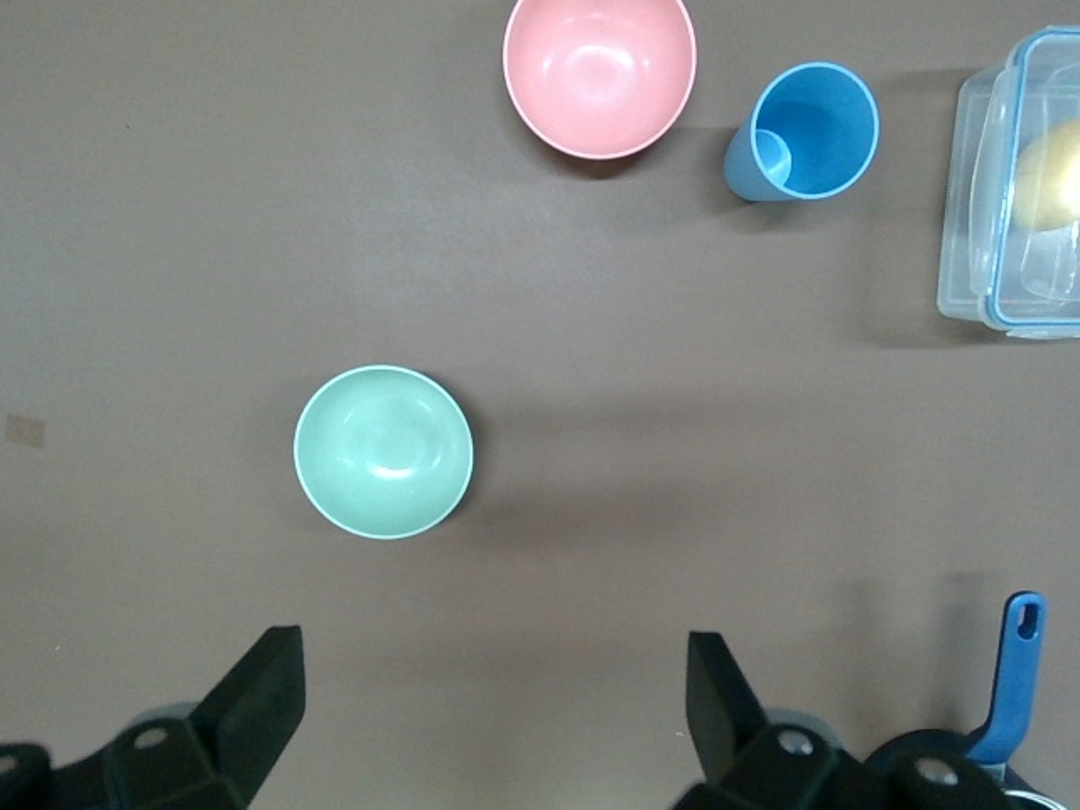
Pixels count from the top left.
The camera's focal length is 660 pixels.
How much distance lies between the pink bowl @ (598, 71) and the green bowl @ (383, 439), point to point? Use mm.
Looks like 332mm.
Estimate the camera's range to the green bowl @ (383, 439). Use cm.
The green bowl @ (383, 439) sits about 53.8cm away.
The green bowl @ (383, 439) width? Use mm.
136mm
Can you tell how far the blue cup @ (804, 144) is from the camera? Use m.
Its depth is about 0.490m.
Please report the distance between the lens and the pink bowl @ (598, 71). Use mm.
Maybe 490mm.
